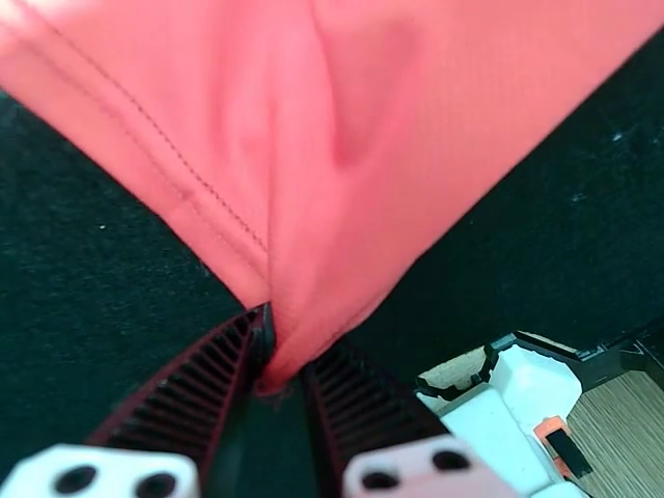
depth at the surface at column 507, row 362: 0.227 m
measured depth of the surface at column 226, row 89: 0.120 m
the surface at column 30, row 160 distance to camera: 0.136 m
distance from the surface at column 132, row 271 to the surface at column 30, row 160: 0.048 m
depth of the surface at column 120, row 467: 0.071 m
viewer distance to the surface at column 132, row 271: 0.166 m
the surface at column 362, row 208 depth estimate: 0.121 m
